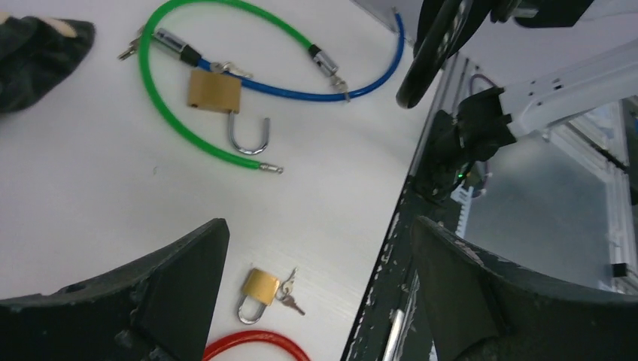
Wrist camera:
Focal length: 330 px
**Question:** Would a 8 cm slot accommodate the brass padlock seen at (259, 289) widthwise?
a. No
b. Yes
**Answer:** b. Yes

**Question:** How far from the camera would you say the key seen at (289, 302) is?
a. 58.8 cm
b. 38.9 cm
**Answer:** b. 38.9 cm

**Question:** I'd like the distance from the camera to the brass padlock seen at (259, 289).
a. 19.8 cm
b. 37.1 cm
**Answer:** b. 37.1 cm

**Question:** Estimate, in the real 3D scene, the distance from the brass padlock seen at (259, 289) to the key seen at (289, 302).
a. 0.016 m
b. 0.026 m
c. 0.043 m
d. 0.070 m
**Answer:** c. 0.043 m

